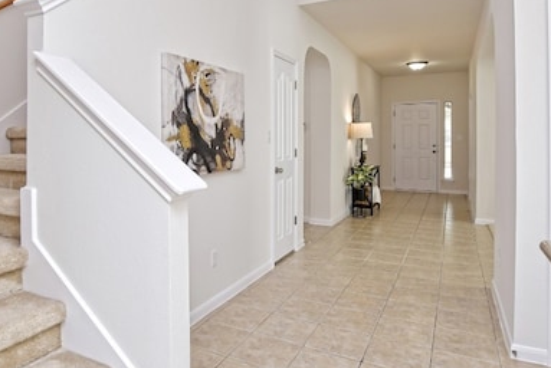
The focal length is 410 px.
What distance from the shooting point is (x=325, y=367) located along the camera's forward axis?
2.44m

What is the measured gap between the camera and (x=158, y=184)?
142 cm

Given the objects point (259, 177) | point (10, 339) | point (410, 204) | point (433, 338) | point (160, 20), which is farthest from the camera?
point (410, 204)

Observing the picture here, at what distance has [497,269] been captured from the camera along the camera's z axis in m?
3.45

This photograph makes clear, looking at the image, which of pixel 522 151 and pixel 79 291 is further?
pixel 522 151

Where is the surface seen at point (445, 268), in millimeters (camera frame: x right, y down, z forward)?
(1554, 760, 4302)

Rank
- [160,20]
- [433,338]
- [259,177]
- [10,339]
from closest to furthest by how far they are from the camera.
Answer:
1. [10,339]
2. [160,20]
3. [433,338]
4. [259,177]

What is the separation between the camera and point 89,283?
163 centimetres

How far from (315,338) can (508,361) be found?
1.05 meters

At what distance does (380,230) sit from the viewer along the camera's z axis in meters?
5.78

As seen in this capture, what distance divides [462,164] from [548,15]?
7.27m

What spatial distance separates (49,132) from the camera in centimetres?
163

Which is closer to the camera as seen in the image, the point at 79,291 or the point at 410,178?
the point at 79,291

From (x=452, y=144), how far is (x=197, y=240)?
785cm

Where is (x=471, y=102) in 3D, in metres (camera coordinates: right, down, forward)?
(3.06, -1.35, 7.02)

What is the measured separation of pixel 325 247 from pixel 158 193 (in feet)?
11.9

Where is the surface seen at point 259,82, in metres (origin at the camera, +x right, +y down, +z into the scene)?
(-0.16, -0.92, 3.62)

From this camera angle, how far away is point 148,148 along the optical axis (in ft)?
4.82

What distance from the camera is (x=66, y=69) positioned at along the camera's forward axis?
160 centimetres

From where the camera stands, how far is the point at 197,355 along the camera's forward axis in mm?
2463

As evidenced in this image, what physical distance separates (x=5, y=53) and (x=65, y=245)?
1.78m

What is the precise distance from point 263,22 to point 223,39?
78 cm
